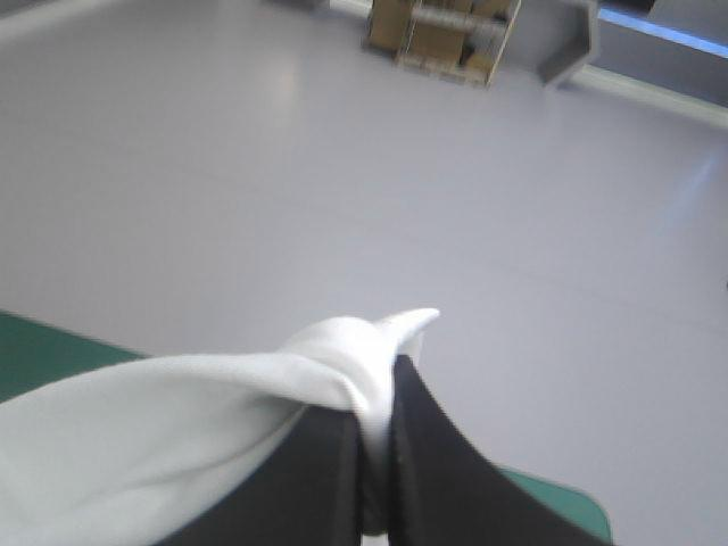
Taking 100 millimetres as the threshold, is pixel (292, 480) beyond it from the camera? Return JSON. Answer: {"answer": false}
Find the depth of pixel (372, 386). Measure in millimetres. Return JSON. Answer: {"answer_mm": 100}
What's the camera depth reading for pixel (214, 519)? Measure in millimetres. Return JSON. Answer: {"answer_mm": 64}
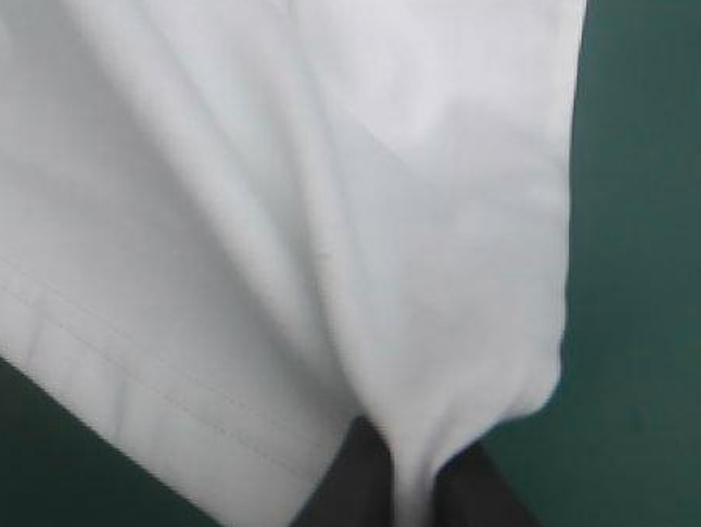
Taking 100 millimetres as the threshold, is pixel (216, 90) beyond it from the camera? Return JSON. Answer: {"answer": true}
Find the depth of pixel (354, 434). Measure in millimetres. Return JSON. Answer: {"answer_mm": 110}
What's the camera depth reading for pixel (206, 62)? Measure in millimetres. Return JSON. Answer: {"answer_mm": 183}
